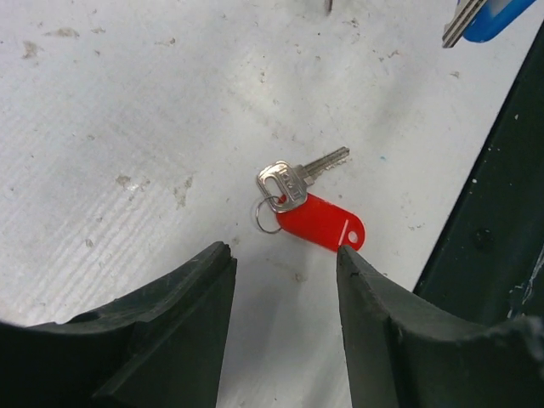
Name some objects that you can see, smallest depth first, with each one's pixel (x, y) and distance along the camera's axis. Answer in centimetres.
silver key: [293, 182], 18.4 cm
red key tag: [319, 221], 18.5 cm

